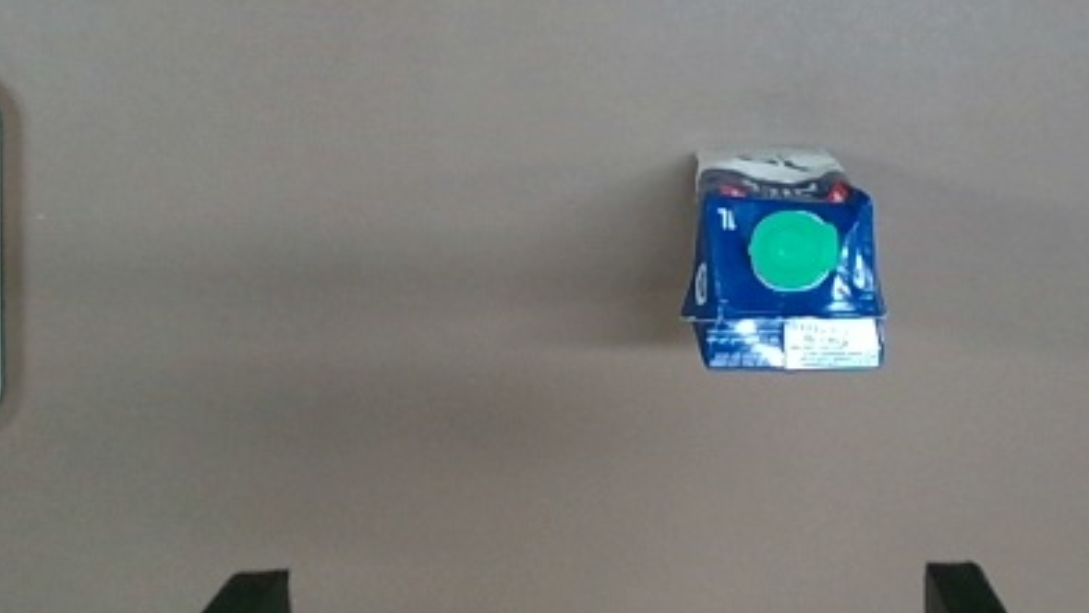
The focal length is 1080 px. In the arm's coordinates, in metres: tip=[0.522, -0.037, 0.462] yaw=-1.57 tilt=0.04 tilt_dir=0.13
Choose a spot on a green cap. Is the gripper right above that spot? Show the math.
Green cap: at (793, 251)
Going straight down, the gripper lands at: (659, 237)
Error right in the picture ≈ 0.058 m
Error up in the picture ≈ 0.016 m
Picture right, in the arm's axes = (cos(yaw), sin(yaw)) = (cos(-1.57), sin(-1.57)) = (0.001, -1.000)
Picture up, in the arm's axes = (-sin(yaw), cos(yaw)) = (1.000, 0.001)
Move = error right × picture right + error up × picture up = 0.058 × (0.001, -1.000) + 0.016 × (1.000, 0.001) = (0.016, -0.058) m
Goal = tip + move = (0.522, -0.037) + (0.016, -0.058) = (0.538, -0.095) m
Distance to move = √(0.016² + (-0.058)²) = 0.060 m
Lined up (within 0.02 m)? 0.060 ≥ 0.02, so no
